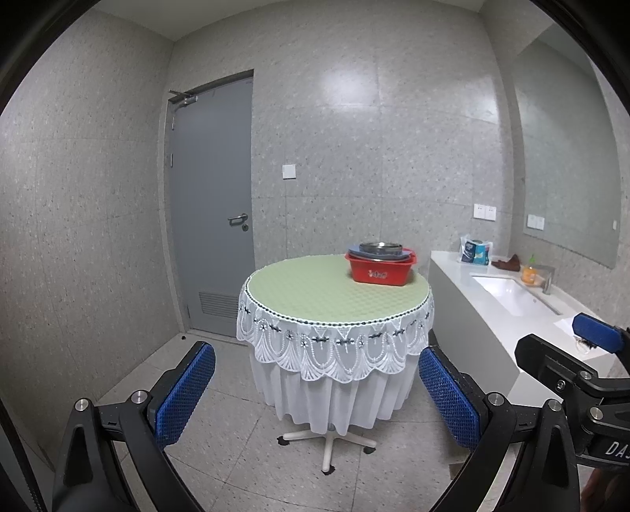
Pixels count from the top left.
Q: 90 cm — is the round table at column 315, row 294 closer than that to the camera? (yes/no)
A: yes
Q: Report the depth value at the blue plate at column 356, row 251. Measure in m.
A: Its depth is about 0.750 m.
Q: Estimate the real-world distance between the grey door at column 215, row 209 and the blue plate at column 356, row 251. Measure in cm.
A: Straight line: 130.8 cm.
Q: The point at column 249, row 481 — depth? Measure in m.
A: It's 0.838 m away.
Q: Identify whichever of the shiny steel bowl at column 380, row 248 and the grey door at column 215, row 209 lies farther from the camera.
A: The more distant is the grey door.
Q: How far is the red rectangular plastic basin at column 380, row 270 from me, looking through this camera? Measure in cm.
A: 70.4 cm.
